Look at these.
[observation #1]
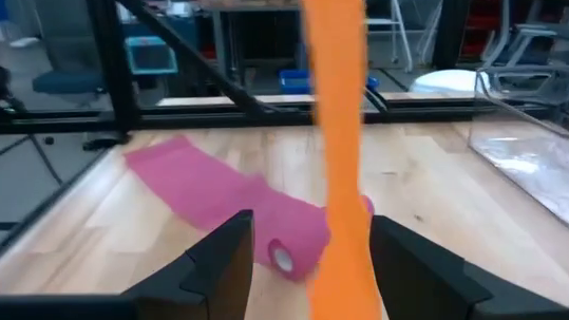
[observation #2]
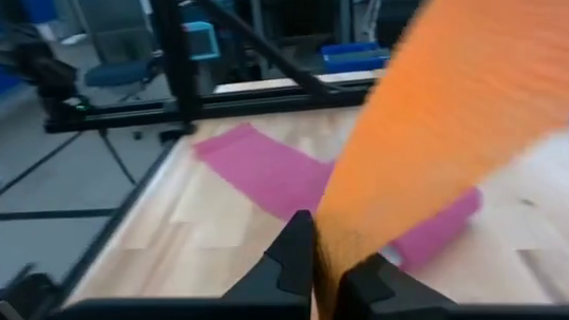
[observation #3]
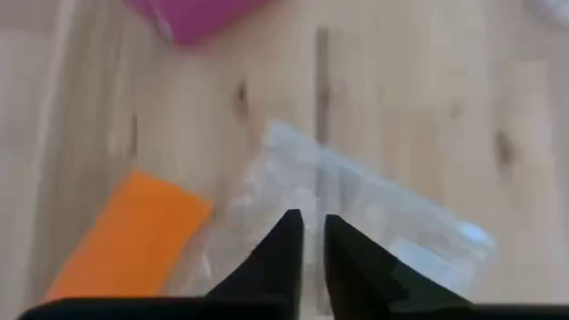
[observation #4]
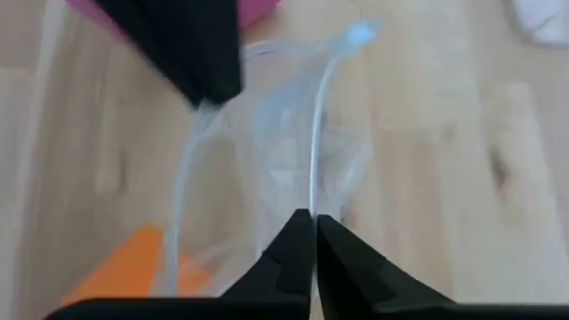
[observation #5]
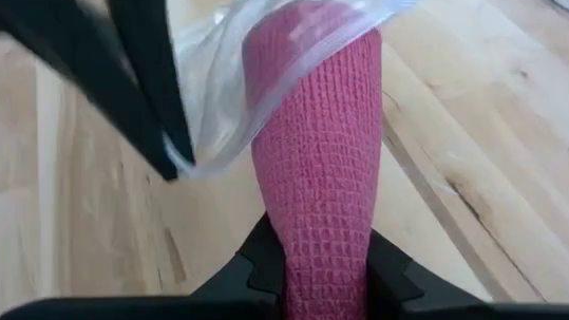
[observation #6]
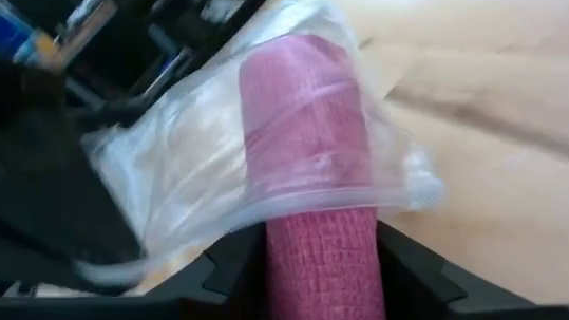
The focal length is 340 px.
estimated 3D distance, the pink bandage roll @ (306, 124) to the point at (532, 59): 0.13 m
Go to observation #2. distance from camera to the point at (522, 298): 0.23 m
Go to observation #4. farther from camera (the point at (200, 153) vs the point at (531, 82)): the point at (531, 82)
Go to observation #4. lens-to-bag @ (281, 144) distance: 0.22 m
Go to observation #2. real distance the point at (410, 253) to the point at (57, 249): 1.73 m
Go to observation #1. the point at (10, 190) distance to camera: 1.92 m
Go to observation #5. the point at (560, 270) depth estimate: 0.14 m
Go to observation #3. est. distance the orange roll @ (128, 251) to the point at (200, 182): 0.06 m
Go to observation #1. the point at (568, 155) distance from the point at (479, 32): 3.72 m
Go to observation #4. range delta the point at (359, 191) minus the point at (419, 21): -0.04 m
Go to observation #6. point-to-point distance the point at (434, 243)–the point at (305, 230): 0.08 m
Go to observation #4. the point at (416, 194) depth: 0.23 m
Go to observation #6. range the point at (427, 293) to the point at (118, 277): 0.07 m
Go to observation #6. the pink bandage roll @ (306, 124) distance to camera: 0.09 m
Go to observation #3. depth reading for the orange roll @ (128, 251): 0.17 m
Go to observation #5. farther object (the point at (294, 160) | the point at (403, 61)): the point at (403, 61)
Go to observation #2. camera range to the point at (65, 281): 0.29 m
